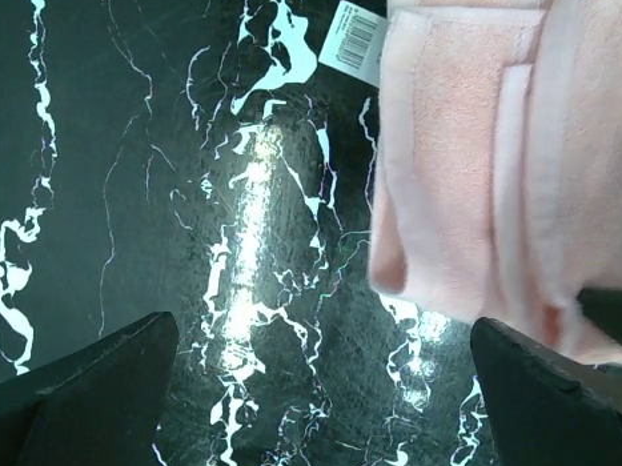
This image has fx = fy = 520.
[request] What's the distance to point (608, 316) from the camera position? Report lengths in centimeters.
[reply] 23.7 cm
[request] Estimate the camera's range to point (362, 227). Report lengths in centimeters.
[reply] 27.1 cm
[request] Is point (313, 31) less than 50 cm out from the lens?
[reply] yes
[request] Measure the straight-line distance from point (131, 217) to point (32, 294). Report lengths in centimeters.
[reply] 7.9 cm
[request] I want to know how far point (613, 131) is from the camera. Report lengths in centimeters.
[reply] 22.6 cm
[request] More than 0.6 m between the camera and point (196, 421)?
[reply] no
